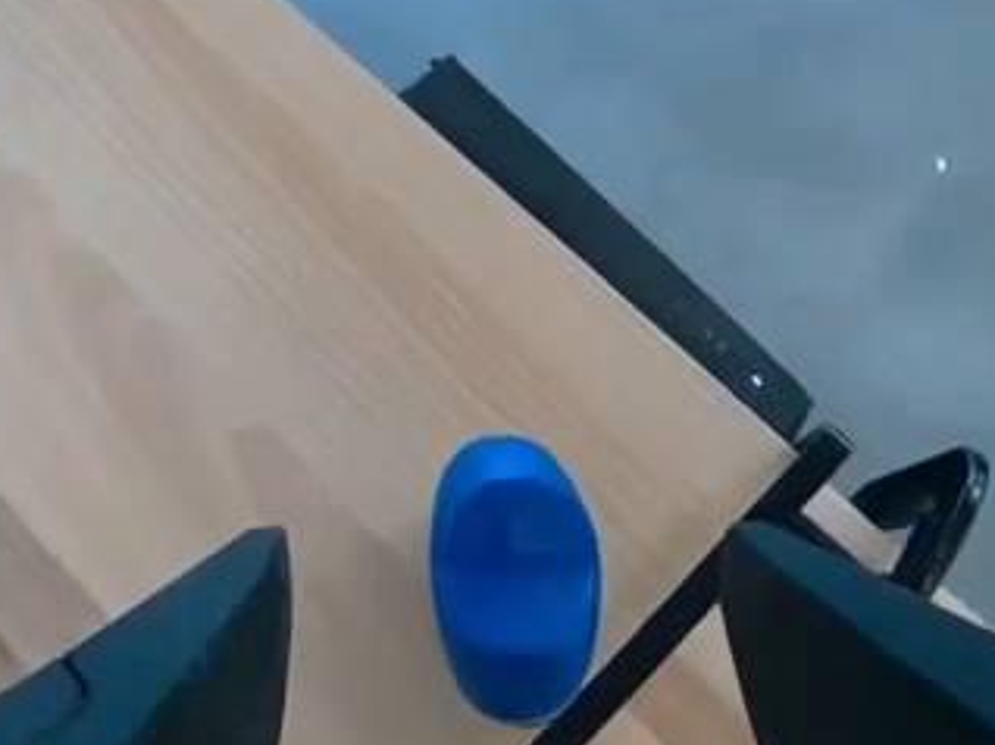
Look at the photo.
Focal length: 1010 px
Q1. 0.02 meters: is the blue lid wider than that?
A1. Yep

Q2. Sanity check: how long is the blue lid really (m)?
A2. 0.070 meters

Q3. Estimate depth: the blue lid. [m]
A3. 0.237 meters

